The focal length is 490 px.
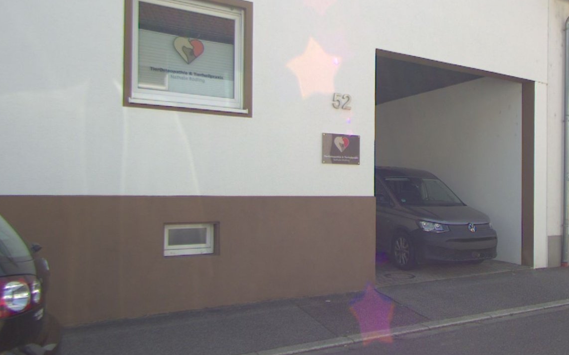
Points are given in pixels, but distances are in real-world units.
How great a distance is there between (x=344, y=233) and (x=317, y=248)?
421mm

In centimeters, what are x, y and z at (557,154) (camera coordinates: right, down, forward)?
(526, -43, 880)

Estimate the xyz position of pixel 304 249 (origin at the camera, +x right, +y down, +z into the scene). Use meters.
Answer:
(0.28, 0.92, 6.52)

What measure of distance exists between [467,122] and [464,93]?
638mm

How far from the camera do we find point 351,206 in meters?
6.85

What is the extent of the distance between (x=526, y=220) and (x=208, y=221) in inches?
232

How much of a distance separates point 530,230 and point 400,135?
15.0 feet

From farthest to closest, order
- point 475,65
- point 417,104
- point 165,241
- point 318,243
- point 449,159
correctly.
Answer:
1. point 417,104
2. point 449,159
3. point 475,65
4. point 318,243
5. point 165,241

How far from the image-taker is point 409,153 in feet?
39.2

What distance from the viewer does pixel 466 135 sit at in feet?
32.9

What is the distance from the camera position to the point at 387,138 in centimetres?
1283

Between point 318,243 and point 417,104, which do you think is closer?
point 318,243

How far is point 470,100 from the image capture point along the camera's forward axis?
392 inches

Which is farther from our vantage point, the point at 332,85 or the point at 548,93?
the point at 548,93

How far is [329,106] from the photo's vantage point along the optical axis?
22.2ft

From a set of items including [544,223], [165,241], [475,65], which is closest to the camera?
[165,241]

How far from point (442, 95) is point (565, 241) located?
13.3 ft

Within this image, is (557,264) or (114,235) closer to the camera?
(114,235)

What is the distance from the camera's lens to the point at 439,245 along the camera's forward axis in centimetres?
772

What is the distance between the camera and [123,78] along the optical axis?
5.71m

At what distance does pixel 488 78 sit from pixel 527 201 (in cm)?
259

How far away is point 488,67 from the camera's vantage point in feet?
26.5

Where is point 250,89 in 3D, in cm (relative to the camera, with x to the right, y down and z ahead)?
(-41, -106, 629)
